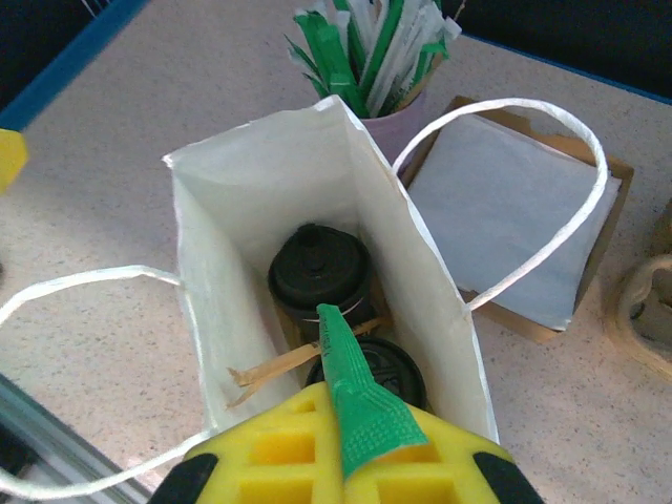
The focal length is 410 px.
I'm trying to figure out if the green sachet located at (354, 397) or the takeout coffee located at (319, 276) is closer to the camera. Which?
the green sachet
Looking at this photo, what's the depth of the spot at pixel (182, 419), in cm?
43.2 cm
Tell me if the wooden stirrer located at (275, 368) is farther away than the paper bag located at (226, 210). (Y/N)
N
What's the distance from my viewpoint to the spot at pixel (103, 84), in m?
0.621 m
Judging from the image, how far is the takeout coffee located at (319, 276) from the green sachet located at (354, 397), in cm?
25.1 cm
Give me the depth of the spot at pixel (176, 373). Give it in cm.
45.1 cm
